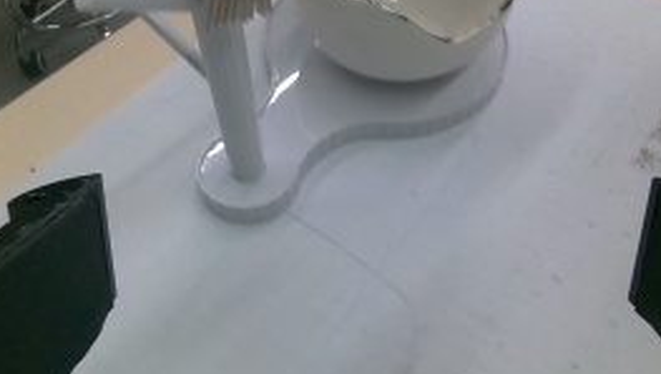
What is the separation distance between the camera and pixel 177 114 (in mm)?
351

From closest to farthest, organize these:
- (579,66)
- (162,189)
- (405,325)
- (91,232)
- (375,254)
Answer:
(91,232)
(405,325)
(375,254)
(162,189)
(579,66)

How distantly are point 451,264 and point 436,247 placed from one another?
0.012 m

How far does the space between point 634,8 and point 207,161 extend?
341mm

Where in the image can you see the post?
[227, 56]

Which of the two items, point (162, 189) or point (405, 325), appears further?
point (162, 189)

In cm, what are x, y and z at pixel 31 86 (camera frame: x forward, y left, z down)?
(124.3, 69.9, -23.5)

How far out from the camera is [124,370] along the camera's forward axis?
0.855ft

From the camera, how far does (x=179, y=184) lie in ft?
1.051

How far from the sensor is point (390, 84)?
0.348m

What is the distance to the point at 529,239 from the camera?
30.3cm

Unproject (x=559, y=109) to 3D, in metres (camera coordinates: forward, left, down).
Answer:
(0.356, -0.148, -0.051)

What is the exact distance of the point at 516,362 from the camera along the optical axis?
26.5cm

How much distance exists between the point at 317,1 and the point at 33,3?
4.158ft

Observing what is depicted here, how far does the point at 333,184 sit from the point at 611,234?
157 mm

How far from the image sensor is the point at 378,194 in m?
0.318

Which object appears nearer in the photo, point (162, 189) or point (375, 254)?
point (375, 254)

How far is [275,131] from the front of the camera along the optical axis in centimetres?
32.5
